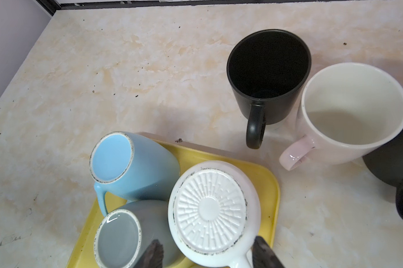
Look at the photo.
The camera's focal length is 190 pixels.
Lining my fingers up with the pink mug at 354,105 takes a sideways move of 0.17 m right.
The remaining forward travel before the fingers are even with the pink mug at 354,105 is 0.15 m.
